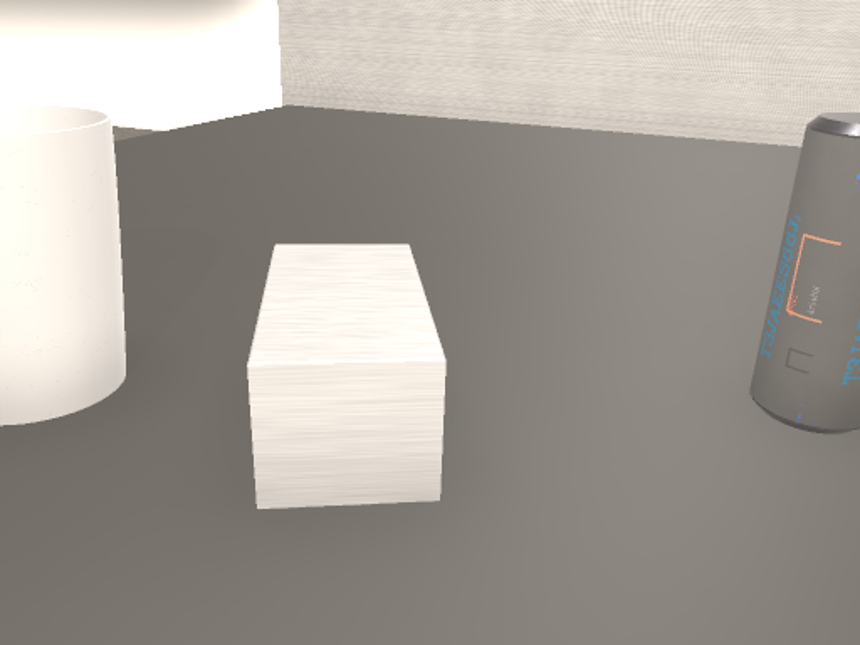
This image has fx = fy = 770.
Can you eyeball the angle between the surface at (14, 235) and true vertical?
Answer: Roughly 3 deg
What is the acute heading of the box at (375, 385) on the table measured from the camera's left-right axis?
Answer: Roughly 83 deg
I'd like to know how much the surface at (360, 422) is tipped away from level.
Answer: Roughly 90 deg
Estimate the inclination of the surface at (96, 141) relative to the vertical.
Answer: Roughly 2 deg
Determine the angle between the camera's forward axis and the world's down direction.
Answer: Roughly 67 deg
